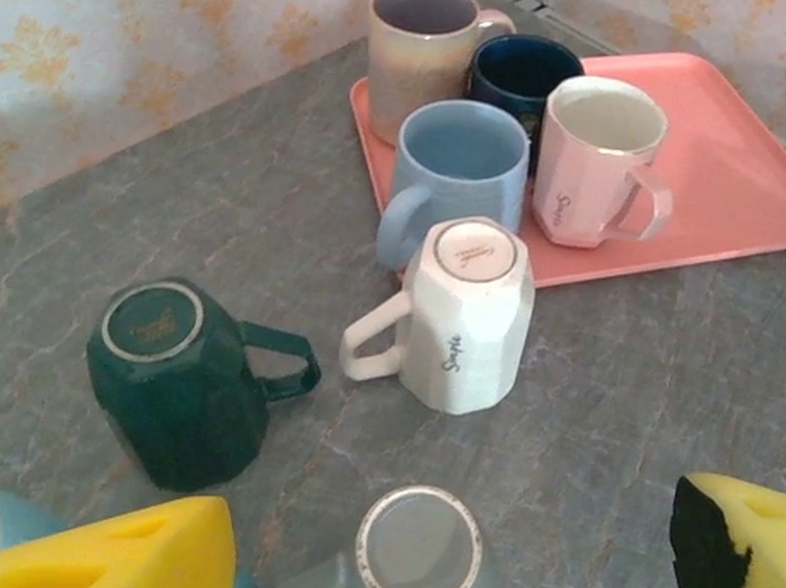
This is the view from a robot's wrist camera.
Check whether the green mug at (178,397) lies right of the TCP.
no

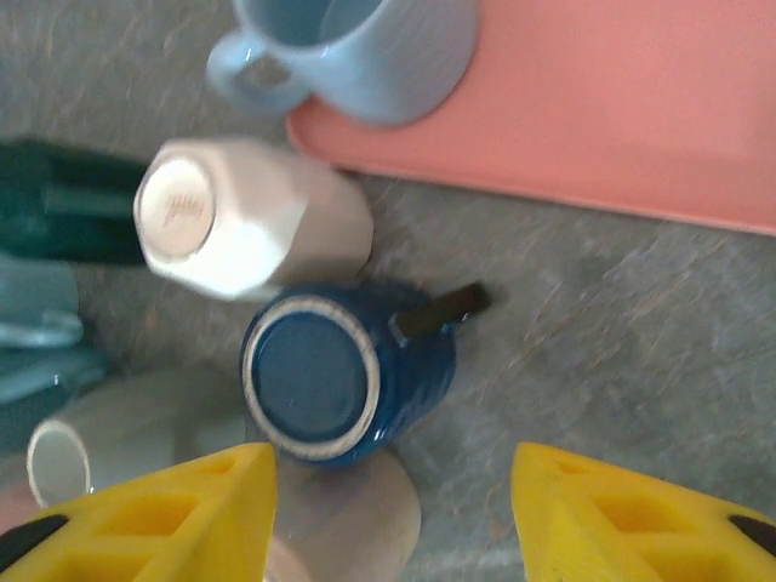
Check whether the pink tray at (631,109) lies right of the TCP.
yes

